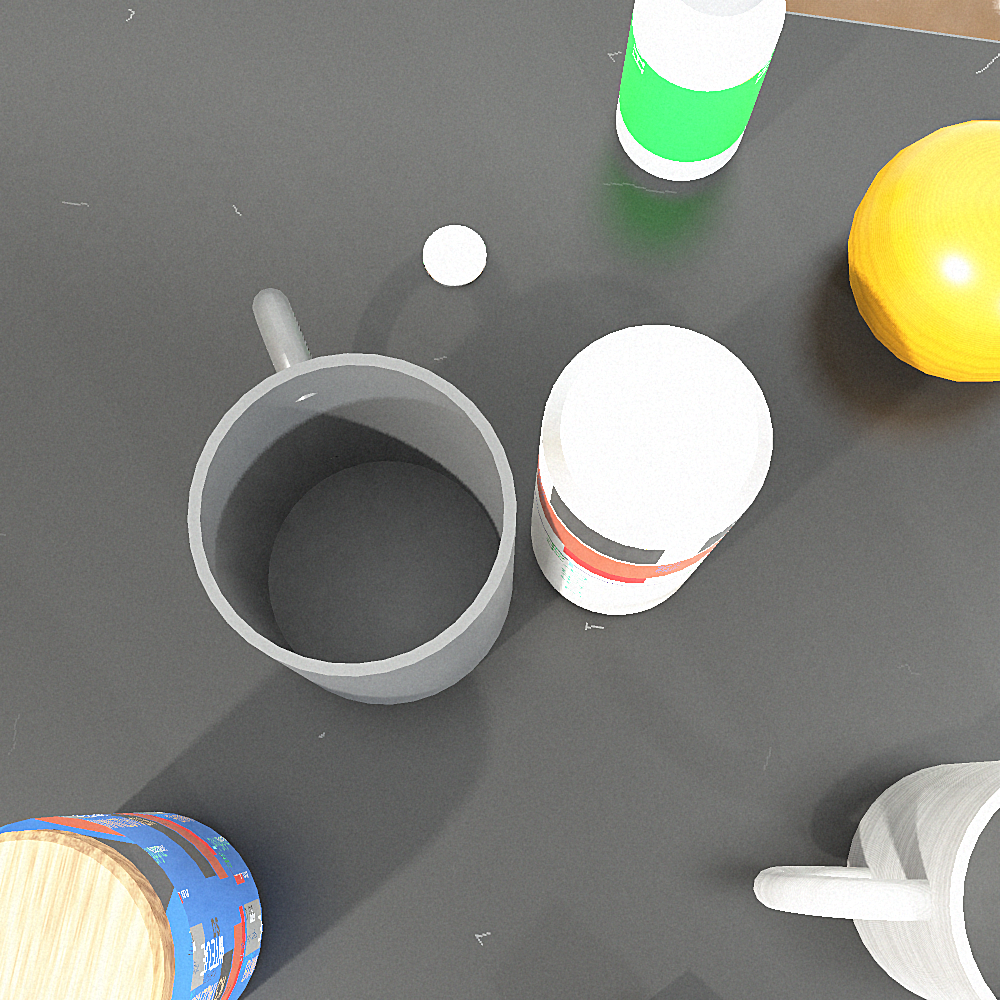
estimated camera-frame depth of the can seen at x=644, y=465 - 33.7 centimetres.
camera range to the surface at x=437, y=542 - 46.6 centimetres.
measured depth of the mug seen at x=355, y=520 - 46.7 centimetres.
